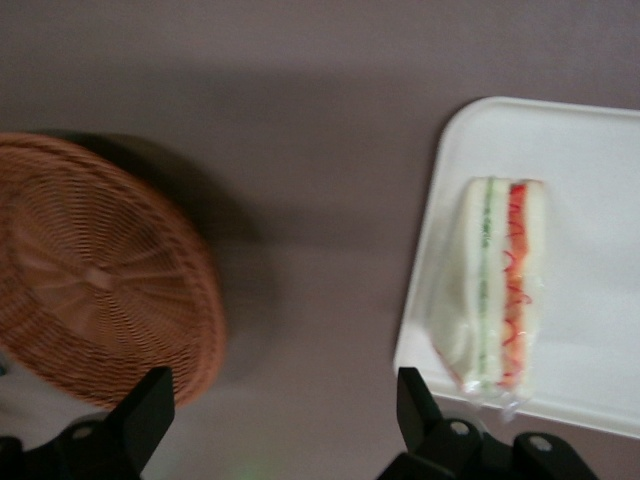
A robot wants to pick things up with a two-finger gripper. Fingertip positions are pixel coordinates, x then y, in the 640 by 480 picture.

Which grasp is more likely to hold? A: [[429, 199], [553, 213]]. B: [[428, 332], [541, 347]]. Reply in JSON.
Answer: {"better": "B", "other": "slips"}

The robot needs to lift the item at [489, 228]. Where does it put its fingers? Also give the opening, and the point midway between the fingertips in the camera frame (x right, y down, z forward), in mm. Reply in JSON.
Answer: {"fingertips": [[427, 300], [563, 312]], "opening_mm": 90, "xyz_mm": [119, 43, 271]}

